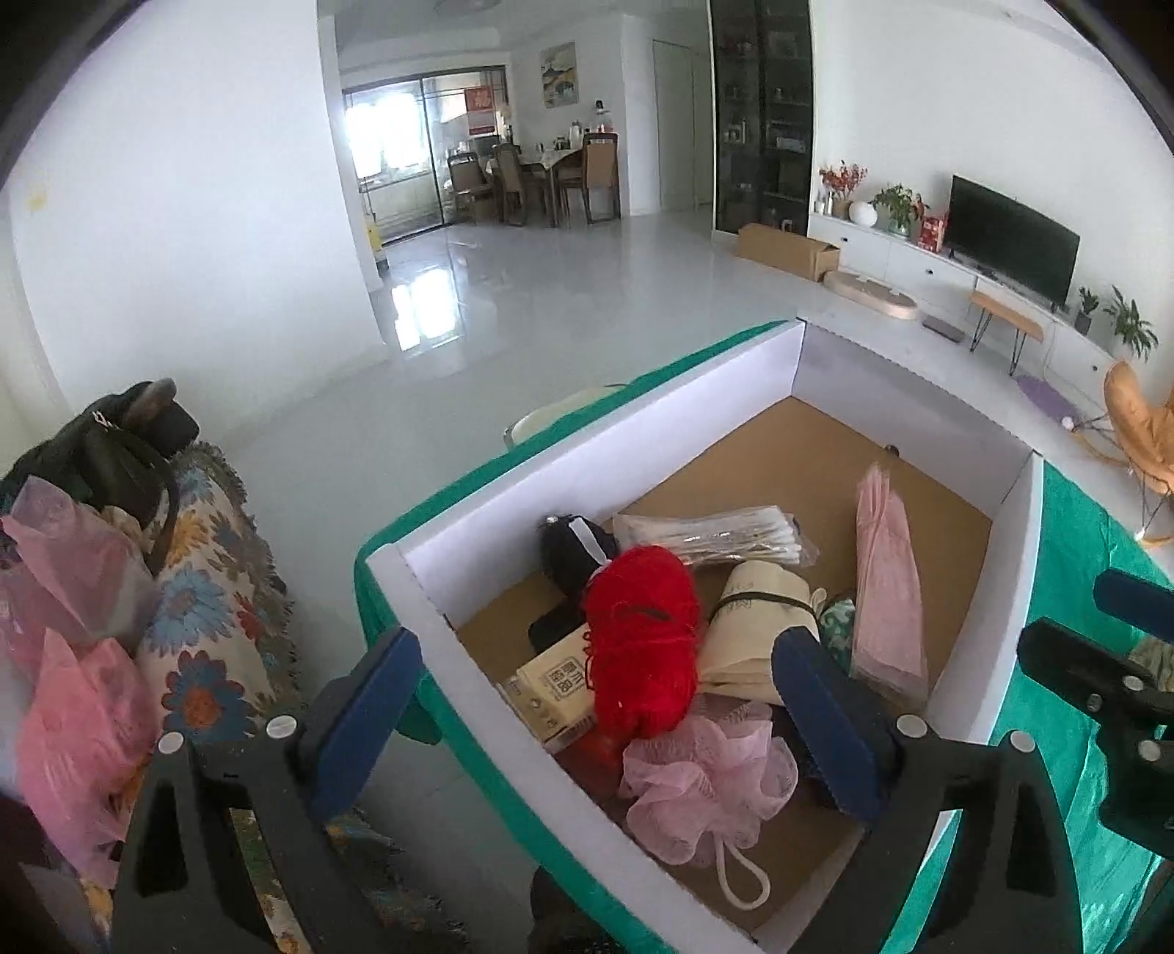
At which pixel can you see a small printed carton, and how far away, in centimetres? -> 554,687, 25.7 cm
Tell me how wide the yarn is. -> Just about 6.0 cm.
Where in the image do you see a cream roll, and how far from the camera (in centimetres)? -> 756,625, 25.6 cm
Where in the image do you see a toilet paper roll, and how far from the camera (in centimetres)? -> I can't tell, because I don't see any toilet paper roll.
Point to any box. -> 587,470
